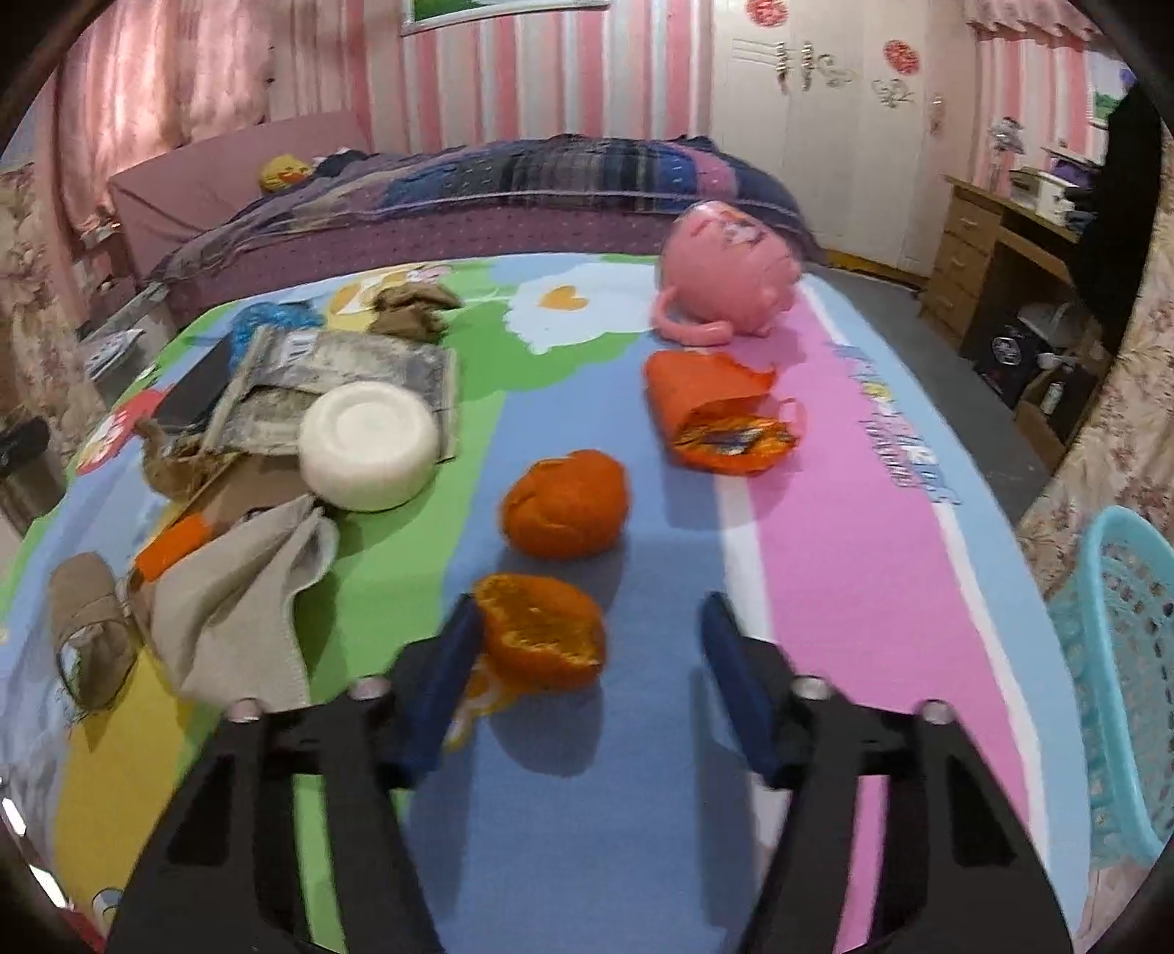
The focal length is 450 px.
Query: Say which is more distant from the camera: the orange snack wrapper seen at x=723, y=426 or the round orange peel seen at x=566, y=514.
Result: orange snack wrapper
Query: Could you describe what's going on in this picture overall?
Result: Two dark gripper fingers reach over a brightly coloured, cartoon-patterned covering scattered with odds and ends. Clutter such as cloth and crumpled scraps gathers on the left, with orange items nearer the middle and a rounded pink object toward the back. Behind it is a bedroom with a bed, pink striped walls, a white wardrobe and a wooden desk.
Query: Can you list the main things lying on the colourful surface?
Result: Orange peels, an orange wrapper, a round white object, a pink toy-like object, cloths and assorted scraps.
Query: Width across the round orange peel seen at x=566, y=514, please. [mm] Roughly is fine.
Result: 42
